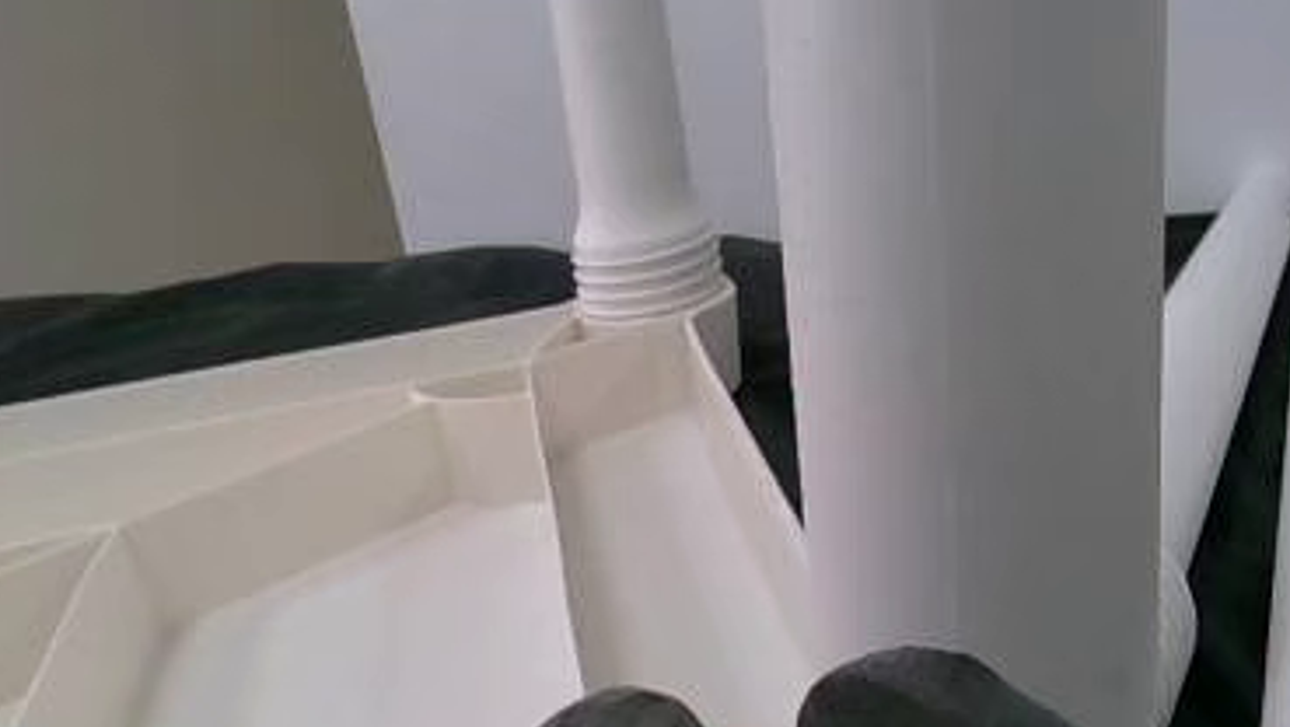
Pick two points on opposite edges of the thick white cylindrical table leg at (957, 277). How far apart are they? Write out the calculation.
Physical size ≈ 3.4 cm
Opposite edges: (788, 277), (1158, 277)
Size in the image = 1158 - 788 = 370 px
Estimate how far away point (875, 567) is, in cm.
14.0
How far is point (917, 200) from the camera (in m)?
0.123
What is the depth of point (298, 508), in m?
0.359
